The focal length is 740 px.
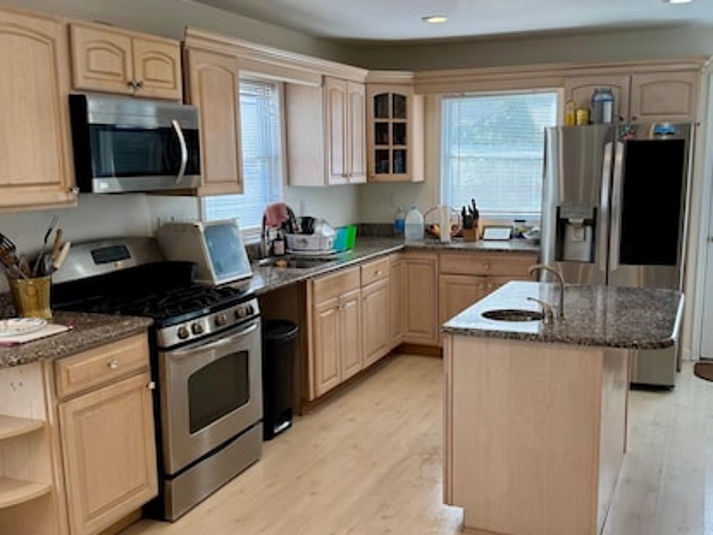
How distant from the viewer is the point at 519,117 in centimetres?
575

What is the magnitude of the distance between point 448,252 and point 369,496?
2407mm

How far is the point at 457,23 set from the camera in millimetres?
4812

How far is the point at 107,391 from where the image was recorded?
9.14 ft

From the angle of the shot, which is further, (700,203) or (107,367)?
(700,203)

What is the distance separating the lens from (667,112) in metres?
4.87

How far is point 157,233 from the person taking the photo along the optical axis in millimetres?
3879

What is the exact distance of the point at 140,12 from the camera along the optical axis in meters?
3.77

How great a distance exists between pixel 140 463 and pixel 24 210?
3.62 ft

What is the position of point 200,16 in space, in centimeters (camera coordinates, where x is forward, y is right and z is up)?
(421, -87, 140)

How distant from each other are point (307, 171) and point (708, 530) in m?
3.31

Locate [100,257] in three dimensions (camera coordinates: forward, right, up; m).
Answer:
(3.49, -1.19, 0.05)

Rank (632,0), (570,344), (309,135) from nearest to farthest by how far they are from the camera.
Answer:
(570,344) < (632,0) < (309,135)

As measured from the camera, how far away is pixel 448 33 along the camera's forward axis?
5.24 m

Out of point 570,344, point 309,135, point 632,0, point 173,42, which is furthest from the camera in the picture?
point 309,135

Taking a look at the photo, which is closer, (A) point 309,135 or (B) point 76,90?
(B) point 76,90

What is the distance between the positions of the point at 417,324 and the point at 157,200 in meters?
2.35

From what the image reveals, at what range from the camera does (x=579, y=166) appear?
4.80 meters

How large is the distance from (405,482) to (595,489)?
1.02 meters

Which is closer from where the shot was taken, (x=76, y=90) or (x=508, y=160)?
(x=76, y=90)

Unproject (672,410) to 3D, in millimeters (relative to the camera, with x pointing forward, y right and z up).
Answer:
(4403, 1927, -872)

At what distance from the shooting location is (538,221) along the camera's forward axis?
18.8 feet

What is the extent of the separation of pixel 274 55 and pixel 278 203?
1020mm
